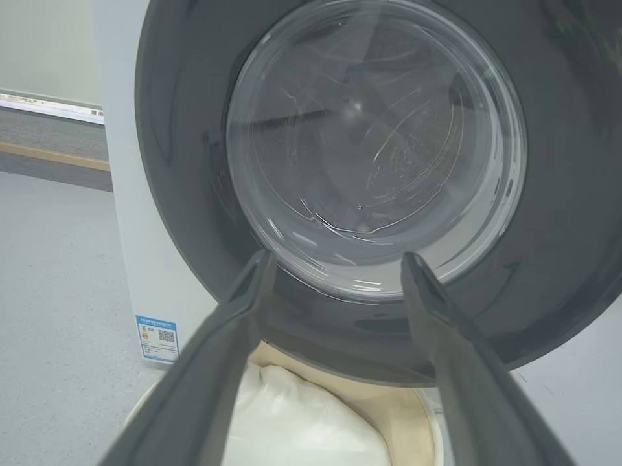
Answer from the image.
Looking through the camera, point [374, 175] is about 0.414 metres away.
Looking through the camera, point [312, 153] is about 0.409 metres away.
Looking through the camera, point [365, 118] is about 0.377 metres away.
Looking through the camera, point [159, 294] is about 0.529 metres away.
